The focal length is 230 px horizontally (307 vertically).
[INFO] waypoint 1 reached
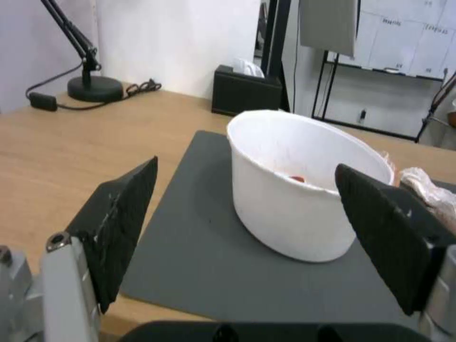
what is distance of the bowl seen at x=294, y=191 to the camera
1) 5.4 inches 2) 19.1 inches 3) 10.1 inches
3
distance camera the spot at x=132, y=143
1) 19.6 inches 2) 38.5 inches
1
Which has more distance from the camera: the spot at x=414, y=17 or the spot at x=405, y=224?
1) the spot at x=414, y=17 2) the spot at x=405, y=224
1
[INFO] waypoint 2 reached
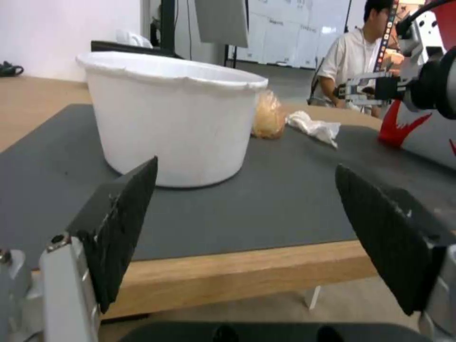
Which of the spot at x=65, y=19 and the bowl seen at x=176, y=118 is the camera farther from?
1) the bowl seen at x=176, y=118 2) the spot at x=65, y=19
2
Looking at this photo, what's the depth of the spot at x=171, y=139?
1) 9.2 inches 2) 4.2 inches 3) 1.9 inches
1
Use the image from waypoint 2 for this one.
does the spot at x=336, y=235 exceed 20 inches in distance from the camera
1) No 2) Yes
1
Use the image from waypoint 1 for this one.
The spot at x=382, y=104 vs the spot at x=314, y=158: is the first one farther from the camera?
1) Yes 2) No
1
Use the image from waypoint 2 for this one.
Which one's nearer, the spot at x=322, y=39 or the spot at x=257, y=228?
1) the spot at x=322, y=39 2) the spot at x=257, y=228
2
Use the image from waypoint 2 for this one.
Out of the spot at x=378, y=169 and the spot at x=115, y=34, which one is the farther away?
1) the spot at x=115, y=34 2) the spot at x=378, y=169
1
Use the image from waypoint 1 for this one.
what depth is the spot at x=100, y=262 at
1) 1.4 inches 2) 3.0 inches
2
